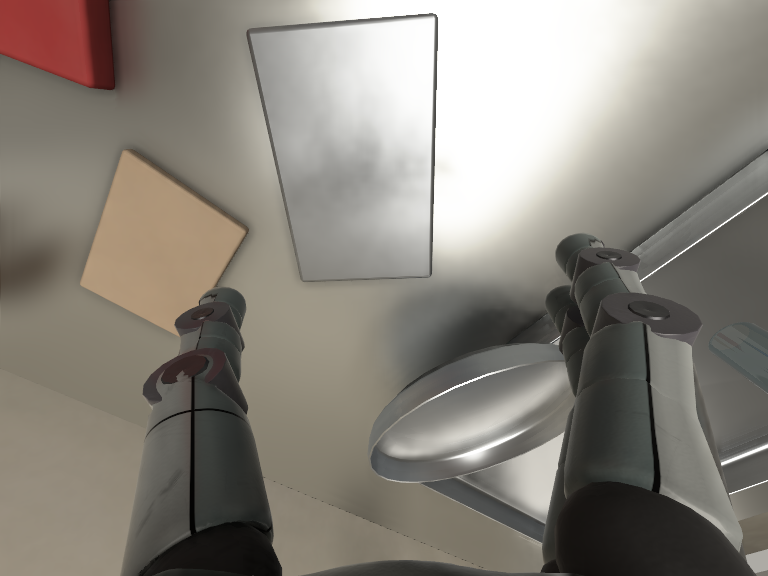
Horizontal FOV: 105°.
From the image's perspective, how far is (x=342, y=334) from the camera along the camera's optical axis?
1.009ft

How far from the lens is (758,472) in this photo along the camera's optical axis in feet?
1.196

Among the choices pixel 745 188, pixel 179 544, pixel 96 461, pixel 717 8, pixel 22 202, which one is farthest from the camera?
pixel 96 461

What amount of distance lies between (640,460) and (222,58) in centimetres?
27.3

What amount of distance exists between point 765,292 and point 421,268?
1.019ft

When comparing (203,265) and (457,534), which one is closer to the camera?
(203,265)

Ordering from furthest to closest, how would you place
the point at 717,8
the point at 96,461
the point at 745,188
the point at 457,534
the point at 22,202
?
the point at 96,461, the point at 457,534, the point at 22,202, the point at 745,188, the point at 717,8

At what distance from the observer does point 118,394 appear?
1.194ft

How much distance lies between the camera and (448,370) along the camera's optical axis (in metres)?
0.218

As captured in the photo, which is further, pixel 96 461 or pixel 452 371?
pixel 96 461

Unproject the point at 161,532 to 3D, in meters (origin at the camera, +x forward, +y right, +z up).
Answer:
(0.045, -0.034, -0.037)

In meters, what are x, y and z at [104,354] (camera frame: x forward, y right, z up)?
(0.331, -0.314, -0.075)

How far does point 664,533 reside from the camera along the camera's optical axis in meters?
0.032

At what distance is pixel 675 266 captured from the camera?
0.836 feet

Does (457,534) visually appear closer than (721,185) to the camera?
No

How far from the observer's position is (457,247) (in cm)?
25.6

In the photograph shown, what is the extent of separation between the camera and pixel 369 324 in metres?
0.300

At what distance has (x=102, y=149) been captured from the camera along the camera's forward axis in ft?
0.738

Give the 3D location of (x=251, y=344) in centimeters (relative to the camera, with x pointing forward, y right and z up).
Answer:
(31.8, -14.3, -6.1)

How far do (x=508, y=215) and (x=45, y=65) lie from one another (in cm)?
32.5

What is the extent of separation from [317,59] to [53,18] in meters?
0.150

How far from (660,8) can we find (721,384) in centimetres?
37.0

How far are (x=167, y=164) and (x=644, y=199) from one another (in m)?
0.374
